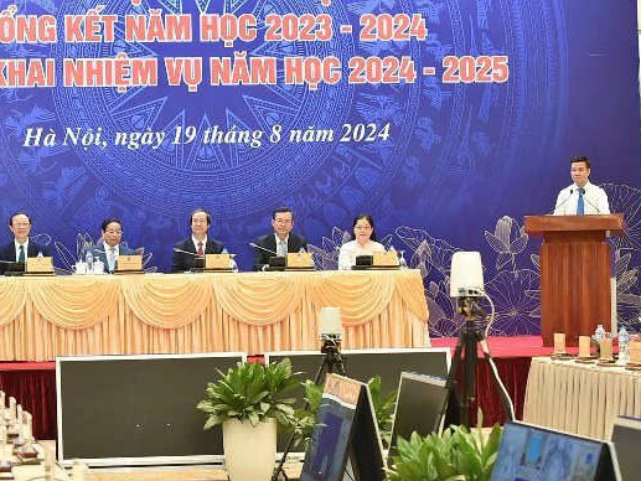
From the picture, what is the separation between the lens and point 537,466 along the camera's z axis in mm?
3735

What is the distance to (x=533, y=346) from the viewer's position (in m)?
11.3

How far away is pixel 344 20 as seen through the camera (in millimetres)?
12730

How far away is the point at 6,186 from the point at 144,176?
1138mm

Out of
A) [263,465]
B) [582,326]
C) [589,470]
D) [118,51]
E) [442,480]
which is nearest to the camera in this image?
[589,470]

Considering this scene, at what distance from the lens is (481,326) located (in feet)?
23.1

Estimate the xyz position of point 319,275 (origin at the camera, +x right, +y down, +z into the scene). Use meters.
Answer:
(-0.01, 0.24, 10.27)

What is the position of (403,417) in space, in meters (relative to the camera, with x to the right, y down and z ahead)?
(0.36, 0.77, 6.51)

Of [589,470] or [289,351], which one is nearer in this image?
[589,470]

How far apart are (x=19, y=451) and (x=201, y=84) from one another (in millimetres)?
7969

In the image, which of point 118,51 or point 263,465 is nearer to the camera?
point 263,465

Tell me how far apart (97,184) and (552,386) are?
5209 millimetres

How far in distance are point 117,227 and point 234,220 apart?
1.29 meters

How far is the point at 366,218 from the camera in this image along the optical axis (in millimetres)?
11763

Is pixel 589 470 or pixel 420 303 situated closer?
pixel 589 470

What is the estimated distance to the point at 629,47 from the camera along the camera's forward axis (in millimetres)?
13230

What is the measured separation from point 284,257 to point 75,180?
251cm

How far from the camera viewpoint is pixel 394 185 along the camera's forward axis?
1274 cm

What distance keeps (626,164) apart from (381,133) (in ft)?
7.34

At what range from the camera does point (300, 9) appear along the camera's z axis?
12.7 metres

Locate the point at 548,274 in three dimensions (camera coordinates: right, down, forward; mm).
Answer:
(1575, 234, 10337)

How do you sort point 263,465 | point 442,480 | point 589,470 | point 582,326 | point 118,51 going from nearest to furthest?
point 589,470 < point 442,480 < point 263,465 < point 582,326 < point 118,51

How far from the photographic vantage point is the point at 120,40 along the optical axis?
12462mm
